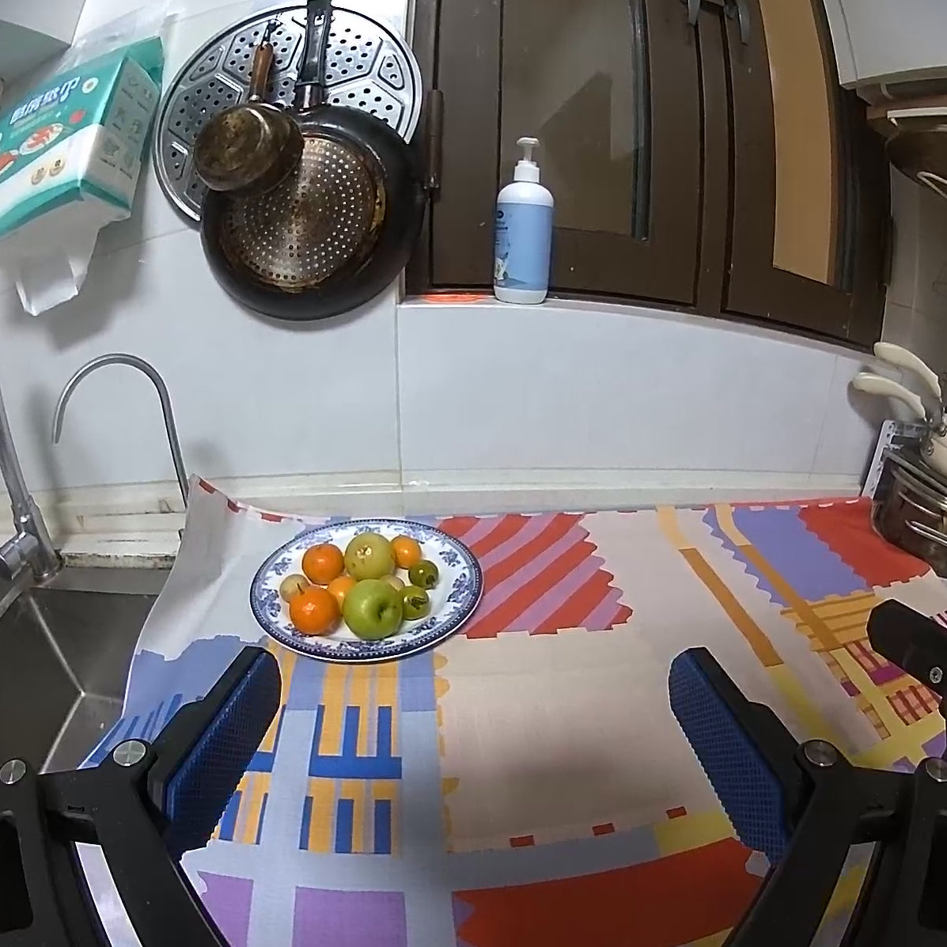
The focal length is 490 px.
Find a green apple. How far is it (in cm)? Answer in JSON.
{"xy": [372, 604], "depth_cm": 36.9}
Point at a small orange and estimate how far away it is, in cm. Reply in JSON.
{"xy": [315, 611], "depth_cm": 37.1}
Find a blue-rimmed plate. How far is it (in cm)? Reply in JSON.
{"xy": [456, 596], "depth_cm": 43.1}
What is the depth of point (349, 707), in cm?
32.6
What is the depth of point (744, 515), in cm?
57.6
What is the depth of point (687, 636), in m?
0.396
